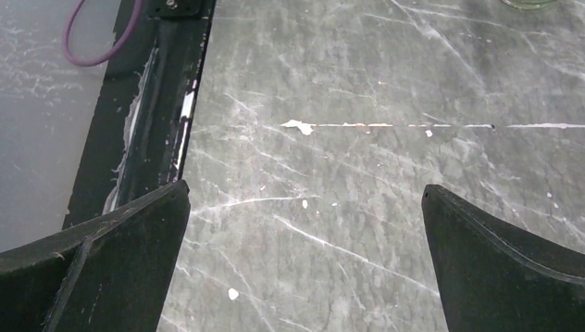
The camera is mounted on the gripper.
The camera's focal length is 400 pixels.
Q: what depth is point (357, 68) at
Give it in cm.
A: 43.5
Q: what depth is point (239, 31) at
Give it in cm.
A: 48.2
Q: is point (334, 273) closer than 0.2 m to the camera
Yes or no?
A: No
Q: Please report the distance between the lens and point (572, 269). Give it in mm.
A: 69
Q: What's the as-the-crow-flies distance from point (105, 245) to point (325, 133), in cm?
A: 33.4
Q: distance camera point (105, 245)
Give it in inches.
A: 3.8
